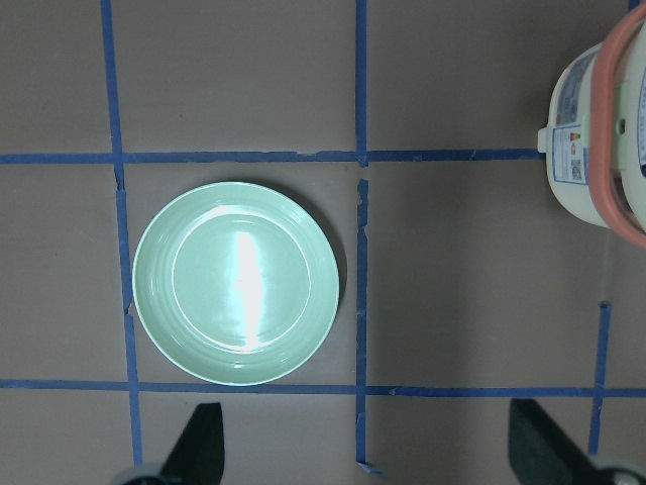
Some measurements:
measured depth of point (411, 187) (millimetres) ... 457
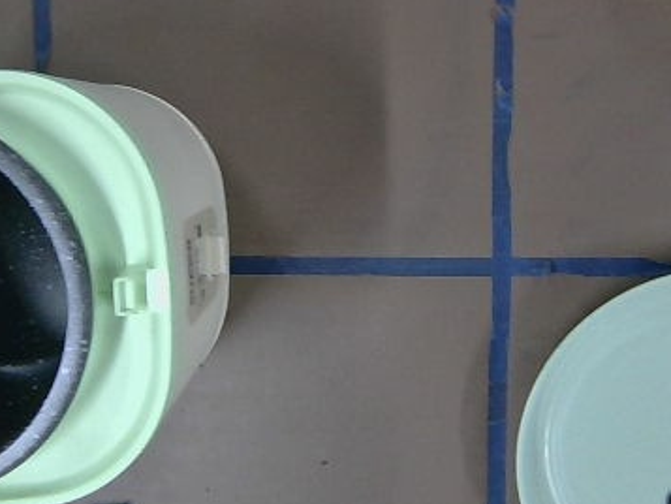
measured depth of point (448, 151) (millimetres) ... 454
